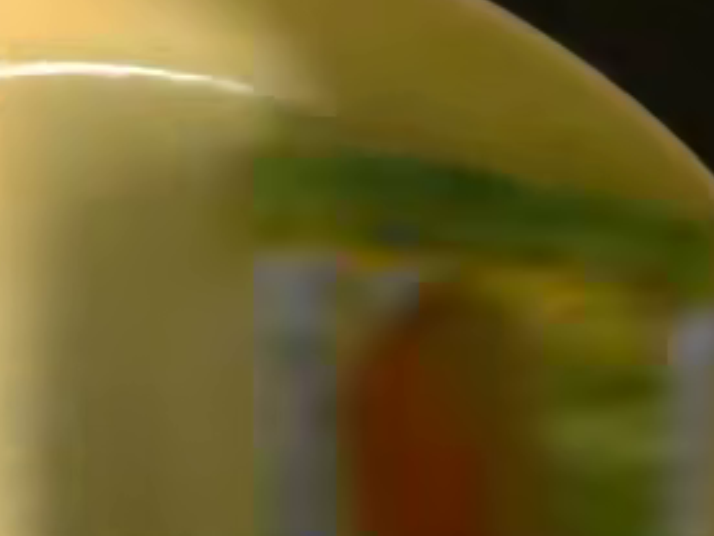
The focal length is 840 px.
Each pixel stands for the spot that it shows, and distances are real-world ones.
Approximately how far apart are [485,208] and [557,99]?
1.4 cm

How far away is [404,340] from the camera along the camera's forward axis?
9.7cm

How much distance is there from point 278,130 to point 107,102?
1.9 cm

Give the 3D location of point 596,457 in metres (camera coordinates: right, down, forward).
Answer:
(0.029, 0.023, 0.097)

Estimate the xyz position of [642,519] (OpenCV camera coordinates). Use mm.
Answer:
(35, 30, 98)

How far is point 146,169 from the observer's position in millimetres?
99

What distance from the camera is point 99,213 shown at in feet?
0.33

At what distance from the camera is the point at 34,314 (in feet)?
0.33

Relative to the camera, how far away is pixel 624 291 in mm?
96

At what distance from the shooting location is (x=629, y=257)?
3.76 inches

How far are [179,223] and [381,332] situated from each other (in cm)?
2.7

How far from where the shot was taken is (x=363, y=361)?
0.321 feet

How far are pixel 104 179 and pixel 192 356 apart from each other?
2.3 centimetres

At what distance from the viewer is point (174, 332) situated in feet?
0.34
